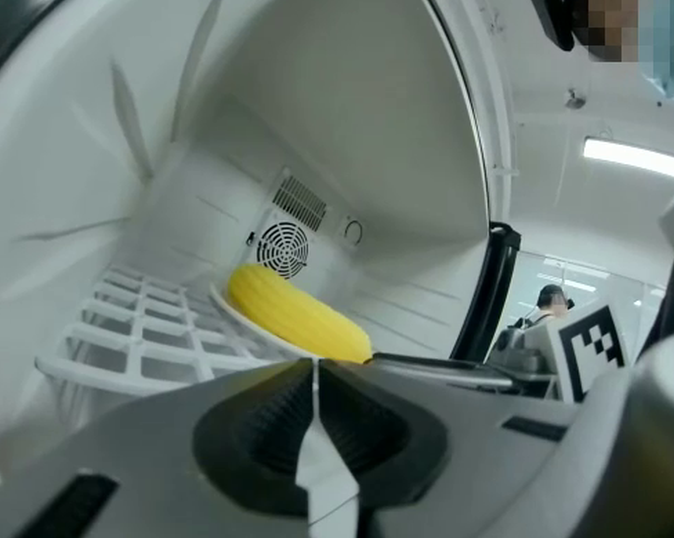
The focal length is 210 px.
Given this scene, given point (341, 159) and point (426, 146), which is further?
point (341, 159)

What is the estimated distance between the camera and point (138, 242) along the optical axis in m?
0.156

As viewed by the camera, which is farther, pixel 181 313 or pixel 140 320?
pixel 181 313

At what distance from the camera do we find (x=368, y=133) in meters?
0.189

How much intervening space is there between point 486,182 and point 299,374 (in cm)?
26.0

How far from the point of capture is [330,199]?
1.038 feet

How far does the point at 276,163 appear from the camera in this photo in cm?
24.0

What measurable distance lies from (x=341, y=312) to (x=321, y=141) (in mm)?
292

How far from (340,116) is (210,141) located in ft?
0.464

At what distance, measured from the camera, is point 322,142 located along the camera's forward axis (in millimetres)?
227

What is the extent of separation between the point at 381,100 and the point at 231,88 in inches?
6.28

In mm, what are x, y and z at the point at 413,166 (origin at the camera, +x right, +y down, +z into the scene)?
(87, -114, 213)

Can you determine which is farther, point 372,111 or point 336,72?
point 372,111

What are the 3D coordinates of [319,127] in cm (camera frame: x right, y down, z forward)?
(-1.7, -15.7, 20.1)

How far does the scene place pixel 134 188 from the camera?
0.094m

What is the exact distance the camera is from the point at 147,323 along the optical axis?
9.2cm

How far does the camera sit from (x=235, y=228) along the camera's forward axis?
0.226 m

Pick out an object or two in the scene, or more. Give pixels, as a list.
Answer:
- corn (296,312)
